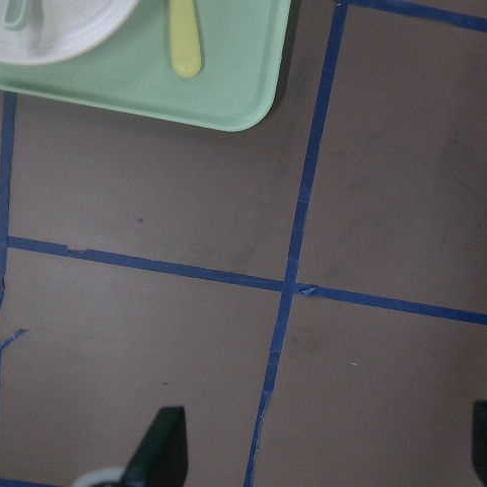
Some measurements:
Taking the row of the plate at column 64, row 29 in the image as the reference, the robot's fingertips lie below it.
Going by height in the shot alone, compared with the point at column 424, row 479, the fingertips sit higher.
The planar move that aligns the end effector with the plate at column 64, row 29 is 182 mm to the left and 197 mm up.
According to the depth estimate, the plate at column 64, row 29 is 349 mm from the camera.
